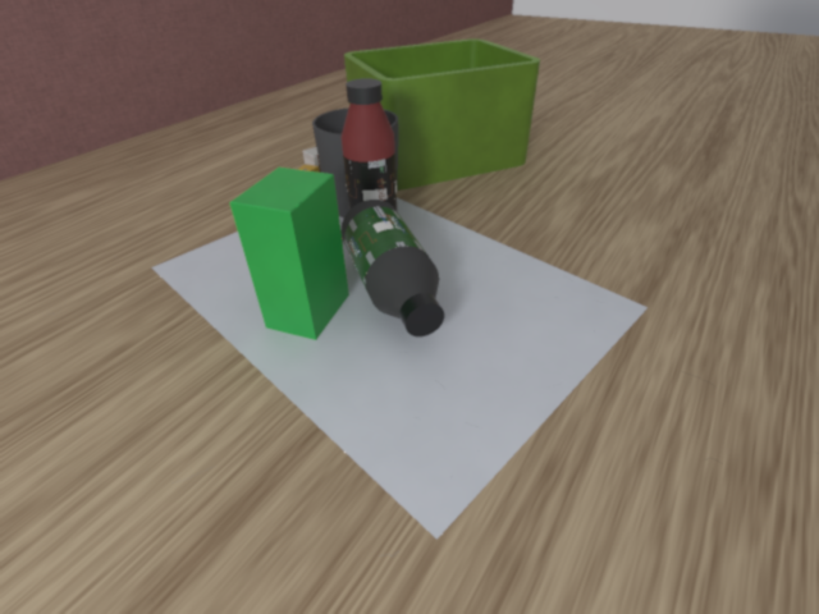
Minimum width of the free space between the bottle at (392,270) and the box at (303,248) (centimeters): 1 centimeter
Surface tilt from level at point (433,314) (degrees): 90°
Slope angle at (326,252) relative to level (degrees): 90°
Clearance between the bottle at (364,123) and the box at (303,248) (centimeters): 8 centimeters
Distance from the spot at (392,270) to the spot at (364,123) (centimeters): 14 centimeters
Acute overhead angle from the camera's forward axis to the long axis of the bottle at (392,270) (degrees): 19°
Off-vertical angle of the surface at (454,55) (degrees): 0°
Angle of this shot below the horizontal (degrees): 39°
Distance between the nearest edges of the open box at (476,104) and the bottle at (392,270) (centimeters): 13 centimeters
